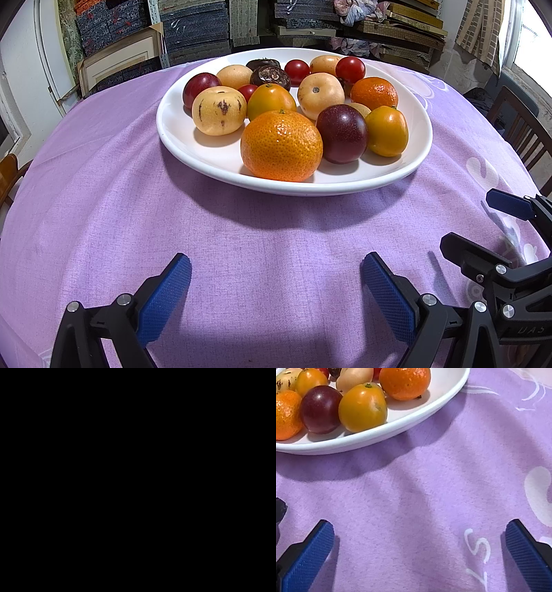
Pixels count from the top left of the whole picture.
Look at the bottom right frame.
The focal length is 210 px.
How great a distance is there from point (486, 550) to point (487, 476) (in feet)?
0.174

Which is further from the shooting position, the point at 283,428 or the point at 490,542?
the point at 283,428

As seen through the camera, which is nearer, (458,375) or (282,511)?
(282,511)

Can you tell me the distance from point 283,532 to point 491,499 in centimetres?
15.0

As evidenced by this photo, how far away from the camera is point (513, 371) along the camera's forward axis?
0.234m

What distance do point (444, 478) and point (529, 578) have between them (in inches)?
3.46

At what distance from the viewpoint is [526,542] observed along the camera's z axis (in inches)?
3.35

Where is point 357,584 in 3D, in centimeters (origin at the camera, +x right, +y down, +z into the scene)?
(-3.3, 6.3, 11.0)

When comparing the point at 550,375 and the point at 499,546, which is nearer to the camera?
the point at 499,546

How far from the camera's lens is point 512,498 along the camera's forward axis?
0.131 meters

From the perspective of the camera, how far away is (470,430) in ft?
0.553

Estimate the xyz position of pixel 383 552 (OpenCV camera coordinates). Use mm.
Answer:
(-18, 44, 120)

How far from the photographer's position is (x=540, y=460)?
5.47 inches

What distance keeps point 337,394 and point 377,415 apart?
0.141 ft

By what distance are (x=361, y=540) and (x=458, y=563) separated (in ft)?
0.199

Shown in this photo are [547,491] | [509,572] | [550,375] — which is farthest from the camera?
[550,375]

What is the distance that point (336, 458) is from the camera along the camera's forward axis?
0.541 feet

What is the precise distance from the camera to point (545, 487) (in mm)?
130

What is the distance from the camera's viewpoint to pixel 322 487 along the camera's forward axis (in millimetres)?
149

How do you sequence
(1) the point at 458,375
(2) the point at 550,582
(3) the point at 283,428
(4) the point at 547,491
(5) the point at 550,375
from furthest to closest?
(5) the point at 550,375, (1) the point at 458,375, (3) the point at 283,428, (4) the point at 547,491, (2) the point at 550,582

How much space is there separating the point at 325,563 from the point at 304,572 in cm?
4.4

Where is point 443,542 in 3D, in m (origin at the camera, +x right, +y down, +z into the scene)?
(0.017, 0.037, 0.120)

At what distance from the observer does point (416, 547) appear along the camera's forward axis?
12.1 cm
